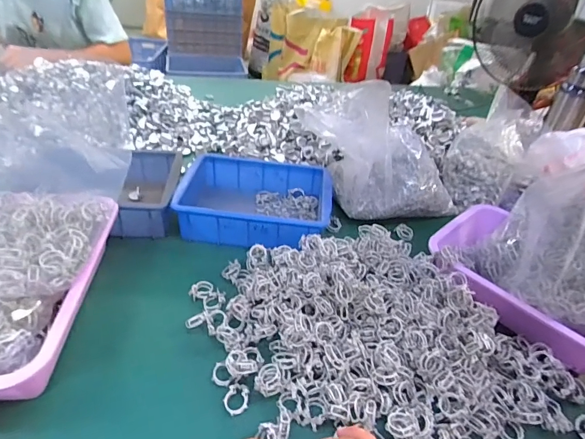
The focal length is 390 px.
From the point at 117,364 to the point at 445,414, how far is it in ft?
1.231

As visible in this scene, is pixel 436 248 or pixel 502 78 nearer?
pixel 436 248

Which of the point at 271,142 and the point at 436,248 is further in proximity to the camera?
the point at 271,142

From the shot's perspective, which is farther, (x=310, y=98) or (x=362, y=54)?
(x=362, y=54)

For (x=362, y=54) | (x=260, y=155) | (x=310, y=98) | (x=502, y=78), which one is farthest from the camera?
(x=362, y=54)

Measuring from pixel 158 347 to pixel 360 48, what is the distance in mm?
2554

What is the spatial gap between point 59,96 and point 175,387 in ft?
2.234

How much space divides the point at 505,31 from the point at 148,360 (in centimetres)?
257.6

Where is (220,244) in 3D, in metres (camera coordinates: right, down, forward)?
(-0.117, 0.040, 0.634)

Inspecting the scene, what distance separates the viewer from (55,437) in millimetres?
397

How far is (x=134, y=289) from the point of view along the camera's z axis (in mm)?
546

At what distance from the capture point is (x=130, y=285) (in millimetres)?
552

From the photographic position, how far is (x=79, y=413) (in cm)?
41.8

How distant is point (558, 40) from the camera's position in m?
1.085

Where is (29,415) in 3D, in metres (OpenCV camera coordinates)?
(-0.275, 0.205, 0.406)

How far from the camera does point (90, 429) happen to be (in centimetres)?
41.0

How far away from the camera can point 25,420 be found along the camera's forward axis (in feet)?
1.319

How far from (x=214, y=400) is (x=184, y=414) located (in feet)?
0.112

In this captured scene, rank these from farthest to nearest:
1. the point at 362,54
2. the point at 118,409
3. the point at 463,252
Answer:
the point at 362,54
the point at 463,252
the point at 118,409

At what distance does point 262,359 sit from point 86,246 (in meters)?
0.242

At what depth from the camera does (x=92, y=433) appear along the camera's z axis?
1.339 ft

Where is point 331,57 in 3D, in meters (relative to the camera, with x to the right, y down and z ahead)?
(0.219, -0.907, 2.177)

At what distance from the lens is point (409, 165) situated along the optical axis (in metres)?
0.683
